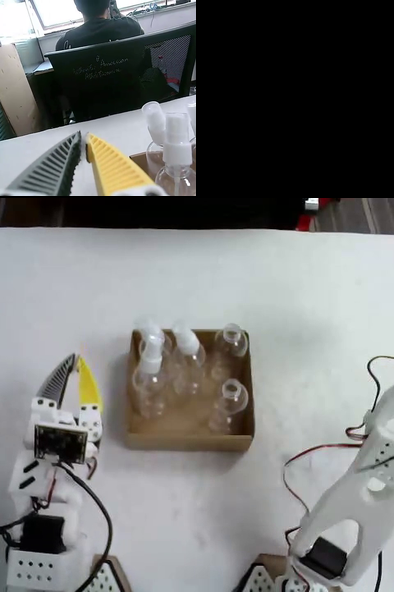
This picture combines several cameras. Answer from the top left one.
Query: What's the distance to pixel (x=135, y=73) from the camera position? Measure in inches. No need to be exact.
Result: The camera is 23 in from pixel (x=135, y=73).
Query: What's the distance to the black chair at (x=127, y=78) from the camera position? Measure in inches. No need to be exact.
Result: The camera is 24 in from the black chair at (x=127, y=78).
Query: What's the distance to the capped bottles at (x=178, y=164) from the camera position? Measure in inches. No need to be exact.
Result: The camera is 6 in from the capped bottles at (x=178, y=164).
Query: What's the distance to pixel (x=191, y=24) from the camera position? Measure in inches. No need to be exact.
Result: The camera is 20 in from pixel (x=191, y=24).
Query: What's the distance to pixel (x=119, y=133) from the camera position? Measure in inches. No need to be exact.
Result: The camera is 16 in from pixel (x=119, y=133).
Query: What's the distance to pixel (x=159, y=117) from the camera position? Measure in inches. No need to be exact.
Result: The camera is 7 in from pixel (x=159, y=117).
